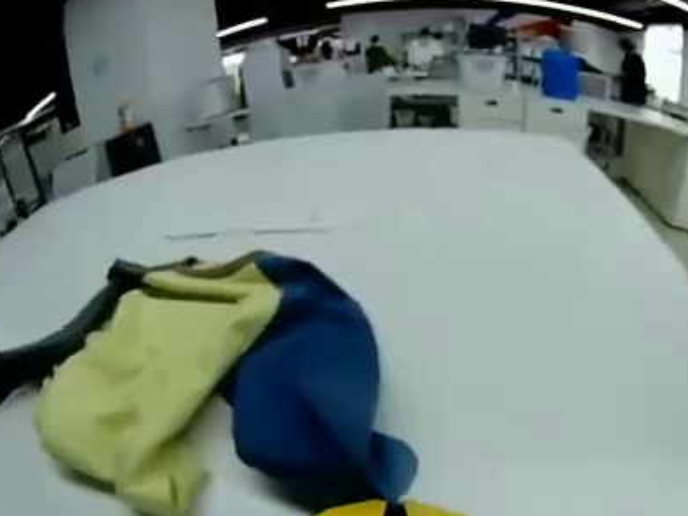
- Depth-wise, the table at pixel (540, 318) or the spot at pixel (103, 300): which comes first? Tell me briefly.
- I'd say the table at pixel (540, 318).
- For the spot at pixel (225, 304) and the garment at pixel (218, 379), whose distance to the camera is larger? Tell me briefly.
- It's the spot at pixel (225, 304).
- Which of these two is further from the camera: the spot at pixel (330, 67), the spot at pixel (647, 239)? Tell me briefly.
- The spot at pixel (330, 67), by depth.
- Where along the depth axis is the spot at pixel (509, 225), counting from the camera, in inches? Round it. Tell me briefly.
- I'd estimate 17 in.
- When you look at this photo, can you tell me which of the two, the spot at pixel (237, 408) or the spot at pixel (192, 101), is positioned farther away from the camera that took it? Tell me briefly.
- My answer is the spot at pixel (192, 101).
- Based on this photo, what's the distance between the table at pixel (540, 318) and the garment at pixel (218, 379), in inches? Round it. Tell me briefly.
- roughly 10 in
